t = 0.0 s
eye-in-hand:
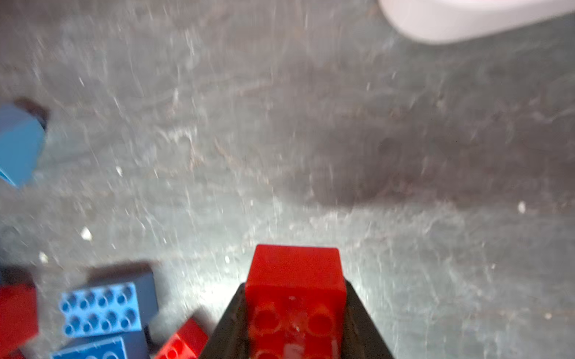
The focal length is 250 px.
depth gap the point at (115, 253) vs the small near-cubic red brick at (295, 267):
12.3 centimeters
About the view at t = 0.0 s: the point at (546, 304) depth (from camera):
16.0 centimeters
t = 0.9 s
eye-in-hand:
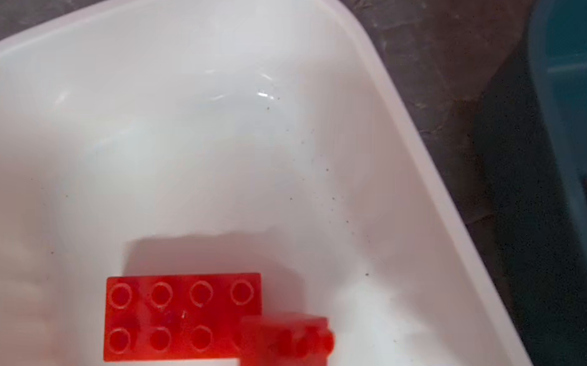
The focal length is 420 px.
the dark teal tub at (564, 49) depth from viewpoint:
21.9 centimeters
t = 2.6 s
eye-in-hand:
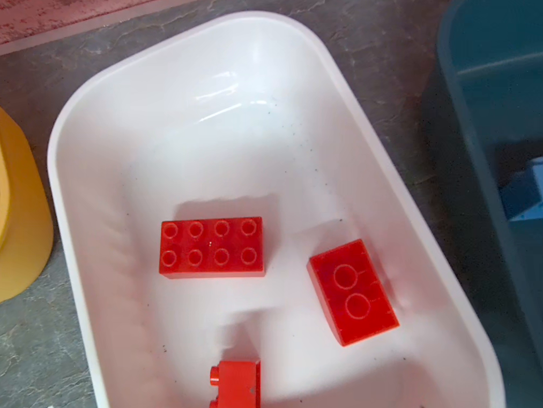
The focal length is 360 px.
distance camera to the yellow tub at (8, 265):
19.3 centimeters
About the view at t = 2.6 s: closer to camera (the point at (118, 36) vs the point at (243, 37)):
The point at (243, 37)
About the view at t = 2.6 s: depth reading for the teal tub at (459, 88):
19.2 centimeters
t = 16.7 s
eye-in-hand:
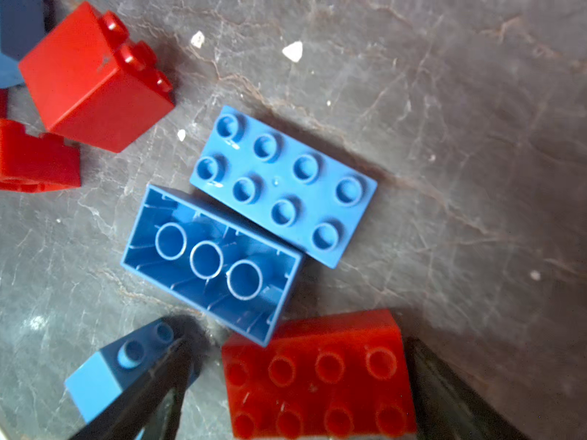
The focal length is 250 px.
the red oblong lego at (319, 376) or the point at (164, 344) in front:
The red oblong lego at (319, 376)
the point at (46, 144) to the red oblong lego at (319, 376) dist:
15.3 centimeters
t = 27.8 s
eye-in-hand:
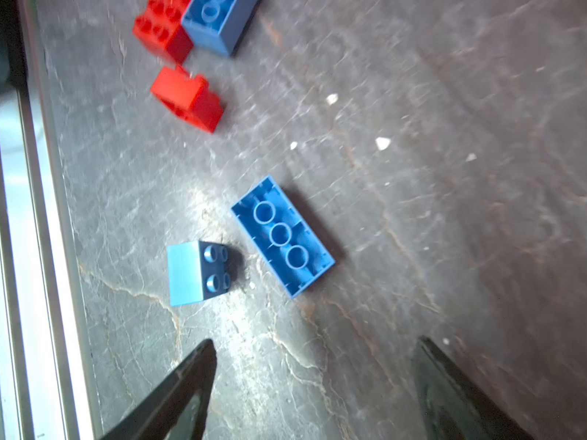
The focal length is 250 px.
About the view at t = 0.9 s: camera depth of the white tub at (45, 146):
17.0 centimeters
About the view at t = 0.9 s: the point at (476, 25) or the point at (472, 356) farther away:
The point at (476, 25)
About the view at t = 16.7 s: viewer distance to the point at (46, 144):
11.5 centimeters
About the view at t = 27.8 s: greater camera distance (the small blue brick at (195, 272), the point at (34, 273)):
The point at (34, 273)
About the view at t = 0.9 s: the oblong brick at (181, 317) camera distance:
16.0 centimeters
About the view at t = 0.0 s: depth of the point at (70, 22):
20.5 centimeters
